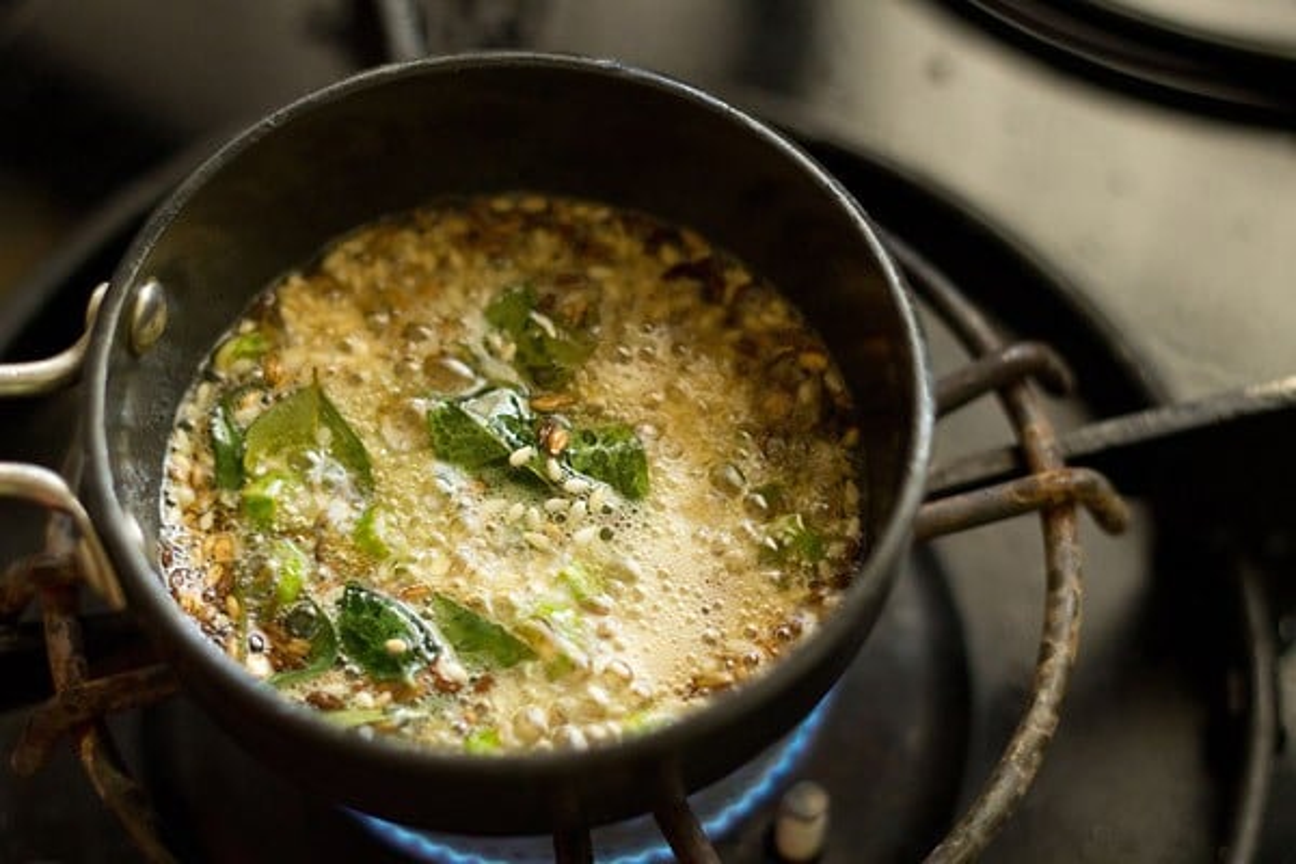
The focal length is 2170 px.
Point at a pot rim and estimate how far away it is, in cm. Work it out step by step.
Position in the image: (441, 759)
Edge pixels: (91, 461), (927, 461)
Apparent size = 927 − 91 = 836 px
Physical size ≈ 9.8 cm
Depth = focal length × physical size ÷ apparent size = 2170 × 9.8 ÷ 836 = 25.4 cm
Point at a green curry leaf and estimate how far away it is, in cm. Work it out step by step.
Position in the image: (305, 435)
Edge pixels: (249, 426), (368, 454)
Apparent size = √((368 − 249)² + (454 − 426)²) = 122 px
Physical size ≈ 1.7 cm
Depth = focal length × physical size ÷ apparent size = 2170 × 1.7 ÷ 122 = 30.2 cm
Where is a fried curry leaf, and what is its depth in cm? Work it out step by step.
Position in the image: (517, 433)
Edge pixels: (428, 417), (646, 469)
Apparent size = √((646 − 428)² + (469 − 417)²) = 224 px
Physical size ≈ 3.2 cm
Depth = focal length × physical size ÷ apparent size = 2170 × 3.2 ÷ 224 = 31.0 cm
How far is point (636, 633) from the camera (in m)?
0.290
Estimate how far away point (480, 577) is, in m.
0.294
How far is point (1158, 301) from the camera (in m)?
0.351
